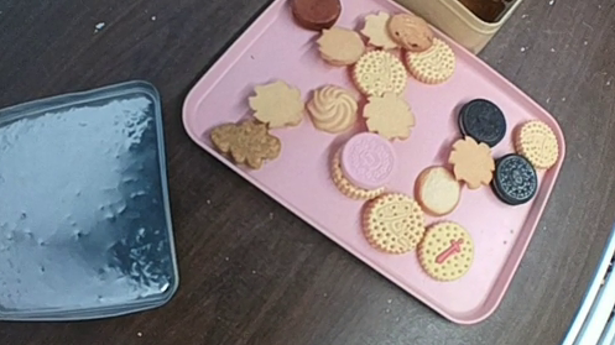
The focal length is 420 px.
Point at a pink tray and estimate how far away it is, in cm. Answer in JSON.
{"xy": [275, 50], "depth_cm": 35.7}
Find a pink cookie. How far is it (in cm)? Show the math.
Pixel: (369, 158)
Opposite edges: (348, 140), (387, 179)
Size in pixels = √((387 − 348)² + (179 − 140)²) = 55 px
True size ≈ 4.3 cm
Distance from the camera = focal length × true size / size in pixels = 420 × 4.3 / 55 = 32.8 cm
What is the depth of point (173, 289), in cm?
29.6
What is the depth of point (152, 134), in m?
0.33
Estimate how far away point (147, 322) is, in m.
0.29
